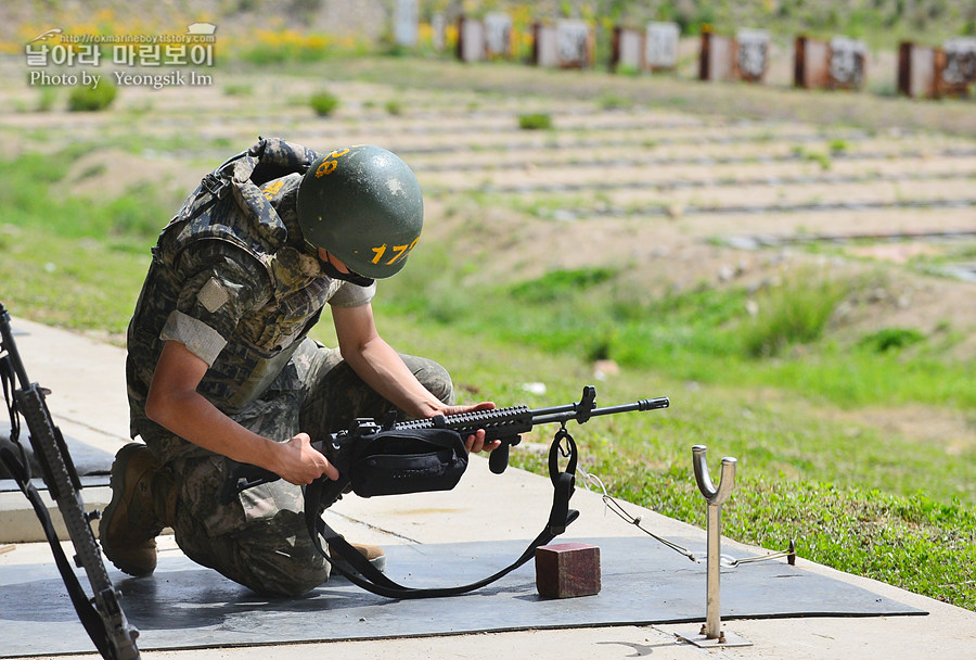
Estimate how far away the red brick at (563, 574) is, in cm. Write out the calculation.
Edge pixels: (535, 570), (600, 570)
Real size ≈ 19.4 cm
Apparent size = 600 - 535 = 65 px
Focal length ≈ 2680 px
Distance from the camera = focal length × real size / apparent size = 2680 × 19.4 / 65 = 799.9 cm
